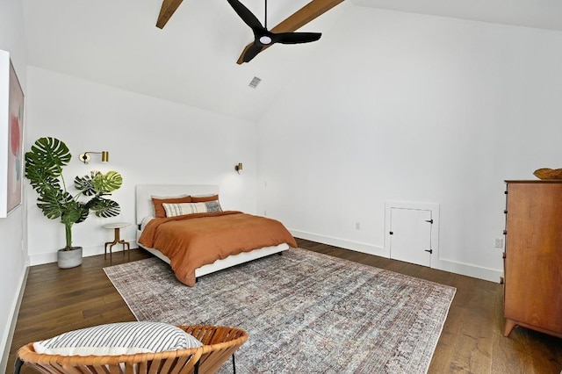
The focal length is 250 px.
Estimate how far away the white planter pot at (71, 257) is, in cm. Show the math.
Opposite edges: (57, 257), (82, 257)
Real size ≈ 33.3 cm
Apparent size = 82 - 57 = 25 px
Depth = focal length · real size / apparent size = 250 · 33.3 / 25 = 333.0 cm
